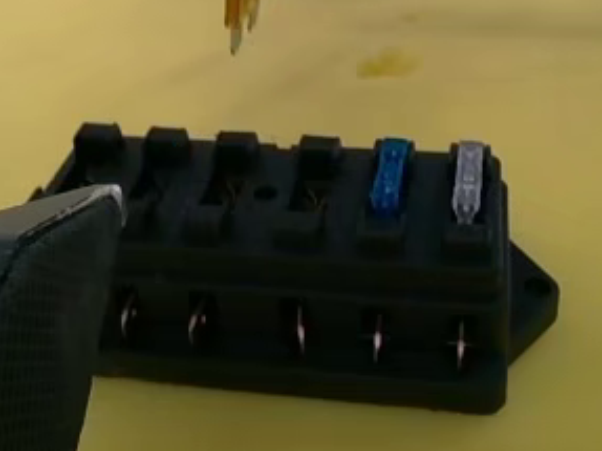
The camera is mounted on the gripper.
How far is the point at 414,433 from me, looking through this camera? 0.149m
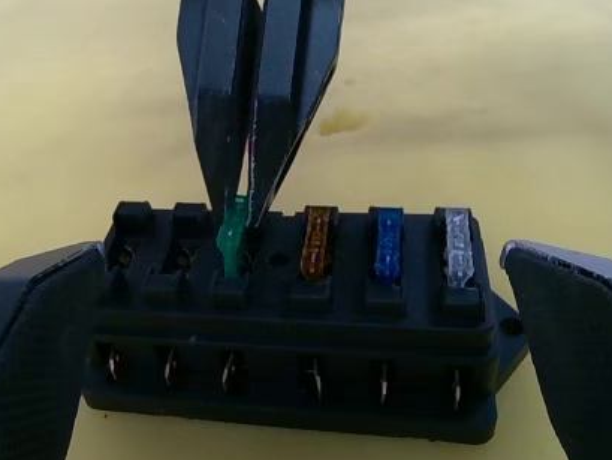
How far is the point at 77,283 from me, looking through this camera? 0.087m
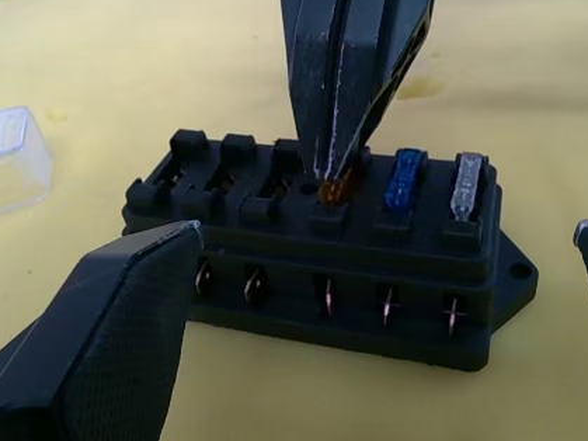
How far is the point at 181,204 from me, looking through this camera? 0.140m
